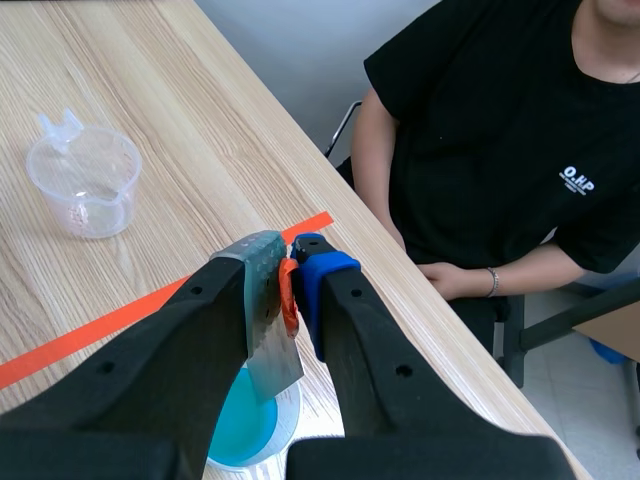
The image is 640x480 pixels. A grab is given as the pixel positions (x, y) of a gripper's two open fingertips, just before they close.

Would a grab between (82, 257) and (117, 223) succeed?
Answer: No

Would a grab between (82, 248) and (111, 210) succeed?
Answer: No

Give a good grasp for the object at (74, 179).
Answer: [[106, 193], [132, 234]]

